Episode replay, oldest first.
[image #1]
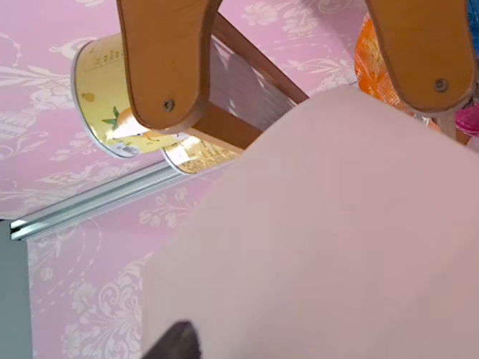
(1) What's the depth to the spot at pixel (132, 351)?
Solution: 95.8 cm
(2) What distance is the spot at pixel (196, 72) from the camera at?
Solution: 26.3 cm
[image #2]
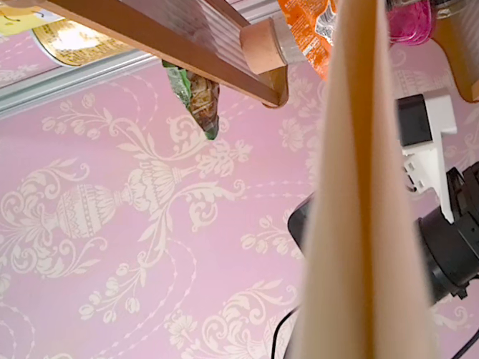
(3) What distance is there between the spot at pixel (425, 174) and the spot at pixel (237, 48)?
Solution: 27.1 cm
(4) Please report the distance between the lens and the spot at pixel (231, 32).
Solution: 54.3 cm
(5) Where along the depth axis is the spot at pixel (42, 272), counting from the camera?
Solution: 94.0 cm
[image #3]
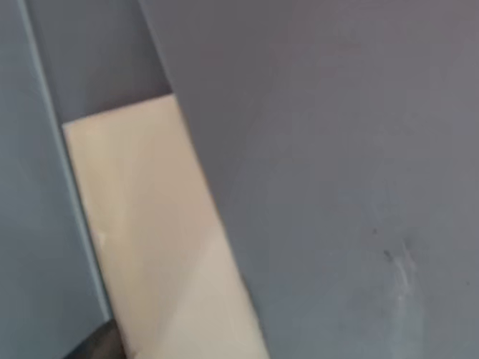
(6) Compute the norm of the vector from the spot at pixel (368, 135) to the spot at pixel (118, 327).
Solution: 5.9 cm
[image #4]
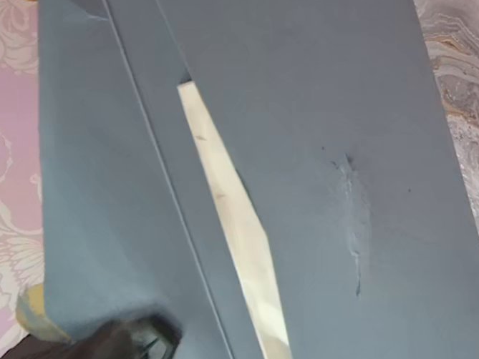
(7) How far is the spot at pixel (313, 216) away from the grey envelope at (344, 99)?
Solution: 4.0 cm
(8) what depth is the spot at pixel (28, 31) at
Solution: 61.5 cm
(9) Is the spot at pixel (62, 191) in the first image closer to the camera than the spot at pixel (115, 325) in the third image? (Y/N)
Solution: N
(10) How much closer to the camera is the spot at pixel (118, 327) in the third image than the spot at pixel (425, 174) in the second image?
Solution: 25.7 cm
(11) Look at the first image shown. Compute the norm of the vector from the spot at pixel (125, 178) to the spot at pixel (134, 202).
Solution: 4.6 cm
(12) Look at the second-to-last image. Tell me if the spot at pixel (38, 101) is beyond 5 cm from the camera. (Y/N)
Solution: Y
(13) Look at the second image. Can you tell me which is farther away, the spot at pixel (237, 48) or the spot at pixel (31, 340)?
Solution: the spot at pixel (31, 340)
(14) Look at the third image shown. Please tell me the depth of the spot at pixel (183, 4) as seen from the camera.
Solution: 9.4 cm
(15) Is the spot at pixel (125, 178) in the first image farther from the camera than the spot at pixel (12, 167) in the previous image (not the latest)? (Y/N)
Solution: Y
